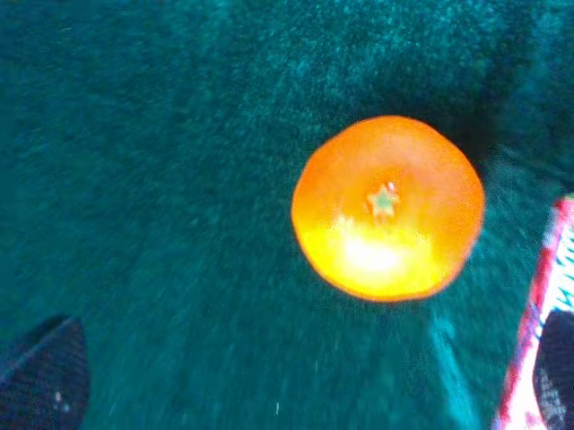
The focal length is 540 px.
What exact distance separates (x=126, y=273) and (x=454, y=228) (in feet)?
0.521

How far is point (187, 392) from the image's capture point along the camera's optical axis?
0.265 metres

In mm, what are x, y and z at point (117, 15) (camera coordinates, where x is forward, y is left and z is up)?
(272, 83, 97)

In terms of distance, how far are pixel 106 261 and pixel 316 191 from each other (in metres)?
0.123

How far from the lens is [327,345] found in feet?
0.829

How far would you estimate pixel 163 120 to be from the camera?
268 millimetres

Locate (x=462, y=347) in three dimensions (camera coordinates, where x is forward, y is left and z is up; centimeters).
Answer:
(24.2, -7.8, -6.0)

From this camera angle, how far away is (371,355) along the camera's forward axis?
249 mm

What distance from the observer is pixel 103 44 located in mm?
273

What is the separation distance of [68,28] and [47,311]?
0.143m

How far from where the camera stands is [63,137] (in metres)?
0.277

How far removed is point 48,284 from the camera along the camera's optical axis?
10.91 inches

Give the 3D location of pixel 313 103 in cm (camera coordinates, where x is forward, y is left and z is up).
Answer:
(25.5, -1.3, 5.1)

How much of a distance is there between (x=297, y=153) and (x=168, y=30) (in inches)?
3.48

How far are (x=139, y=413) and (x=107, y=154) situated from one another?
5.05 inches

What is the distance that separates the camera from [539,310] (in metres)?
0.235

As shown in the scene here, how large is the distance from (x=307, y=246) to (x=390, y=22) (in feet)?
0.367

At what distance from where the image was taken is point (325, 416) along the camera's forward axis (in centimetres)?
25.3
